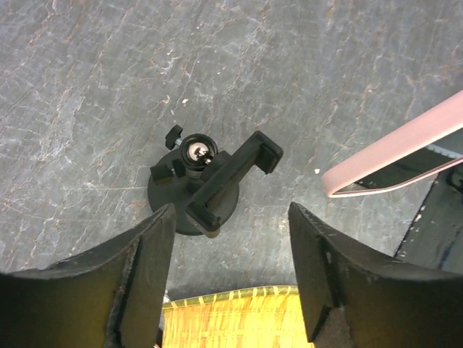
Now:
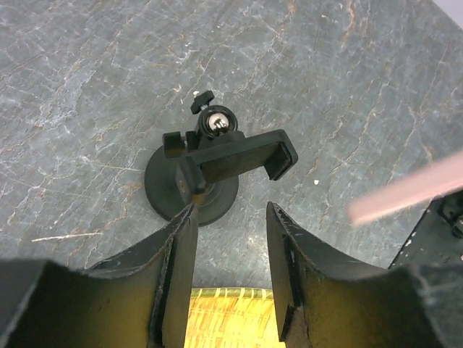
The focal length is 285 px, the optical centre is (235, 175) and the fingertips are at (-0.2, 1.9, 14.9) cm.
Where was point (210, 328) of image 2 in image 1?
[230, 328]
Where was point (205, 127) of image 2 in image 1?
[187, 160]
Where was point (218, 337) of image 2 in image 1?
[238, 334]
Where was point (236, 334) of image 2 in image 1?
[256, 329]
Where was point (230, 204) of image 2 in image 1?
[233, 206]
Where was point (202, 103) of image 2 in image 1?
[175, 138]
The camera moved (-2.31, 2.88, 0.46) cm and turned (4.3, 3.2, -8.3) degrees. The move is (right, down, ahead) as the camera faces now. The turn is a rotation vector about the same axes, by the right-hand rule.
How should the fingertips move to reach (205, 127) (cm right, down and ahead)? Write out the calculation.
Same point in image 1: (187, 160)
Lens distortion: small
Corrected for the turn = (187, 160) rotated by (-4.3, -3.2, 8.3) degrees = (172, 173)
Shift in y = 173 - 127 = 46 px
Pixels from centre = 173 - 175 = -2 px
Depth = (focal length * move down - pixels from centre * move ahead) / shift = (285 * 2.88 - (-2) * 0.46) / 46 = (820.8 - (-0.92)) / 46 = 821.72 / 46 = 17.9 cm
Right of the camera = (x - centre x) * depth / focal length = (205 - 235) * 17.9 / 285 = -1.9 cm
Down from the camera = (y - centre y) * depth / focal length = (127 - 175) * 17.9 / 285 = -3.0 cm
From the fingertips = (right, down, depth) - fingertips = (-1.9, -3.0, 17.9) - (-0.2, 1.9, 14.9) = (-1.7, -4.9, 3.0) cm
Between the fingers? no
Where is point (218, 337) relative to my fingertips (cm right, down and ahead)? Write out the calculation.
Same point in image 1: (238, 334)
Lens distortion: small
Corrected for the turn = (238, 334) rotated by (-4.3, -3.2, 8.3) degrees = (196, 361)
Shift in y = 361 - 337 = 24 px
Pixels from centre = 361 - 175 = 186 px
Depth = (focal length * move down - pixels from centre * move ahead) / shift = (285 * 2.88 - 186 * 0.46) / 24 = (820.8 - 85.56) / 24 = 735.24 / 24 = 30.6 cm
Right of the camera ≈ -1.9 cm
Down from the camera ≈ 17.6 cm
From the fingertips = (right, down, depth) - fingertips = (-1.9, 17.6, 30.6) - (-0.2, 1.9, 14.9) = (-1.7, 15.7, 15.7) cm
Between the fingers? no
